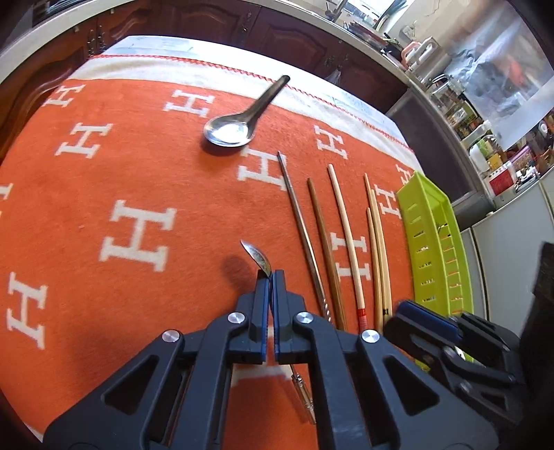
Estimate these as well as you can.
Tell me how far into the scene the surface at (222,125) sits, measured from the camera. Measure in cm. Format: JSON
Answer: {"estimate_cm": 17.7}
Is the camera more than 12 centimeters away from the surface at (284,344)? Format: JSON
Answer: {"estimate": false}
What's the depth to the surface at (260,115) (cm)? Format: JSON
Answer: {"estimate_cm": 20.2}
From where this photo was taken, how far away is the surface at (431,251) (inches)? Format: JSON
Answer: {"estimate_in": 7.5}
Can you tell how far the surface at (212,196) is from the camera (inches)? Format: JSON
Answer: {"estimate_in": 6.0}
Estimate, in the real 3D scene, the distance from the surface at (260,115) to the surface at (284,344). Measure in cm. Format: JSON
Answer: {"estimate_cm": 20.3}
